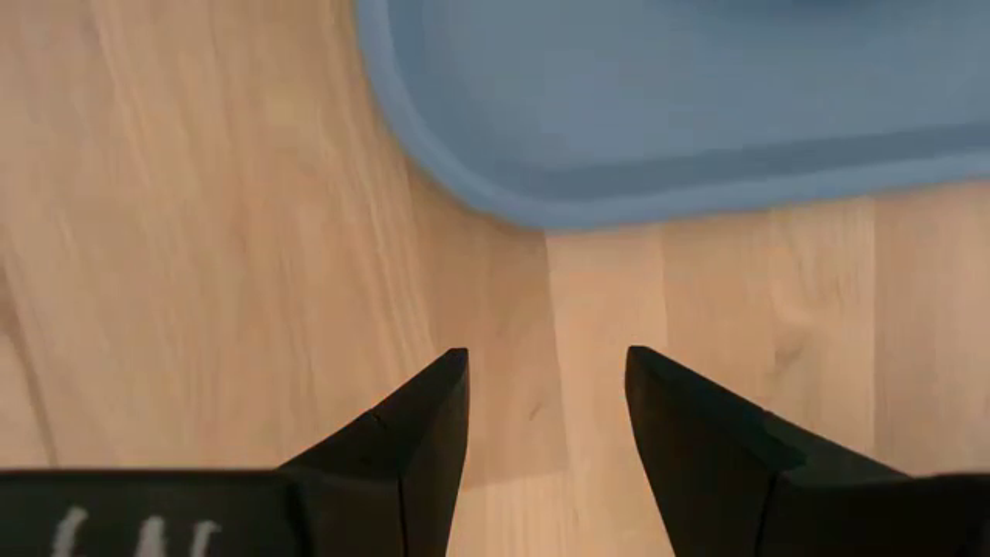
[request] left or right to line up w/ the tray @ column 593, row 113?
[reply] right
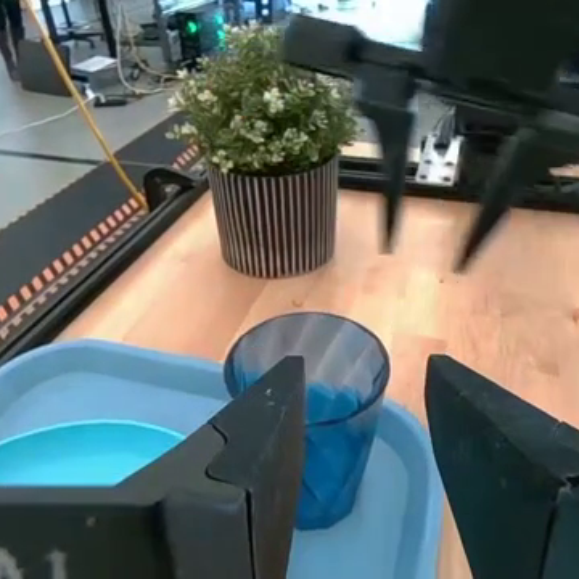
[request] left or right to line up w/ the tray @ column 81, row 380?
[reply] left
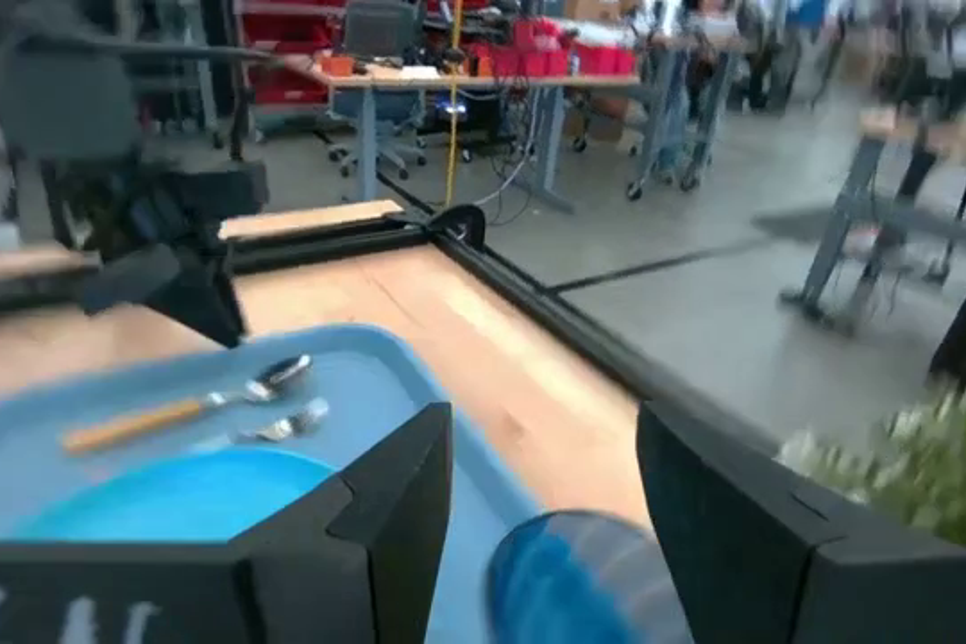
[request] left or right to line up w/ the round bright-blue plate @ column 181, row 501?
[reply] left
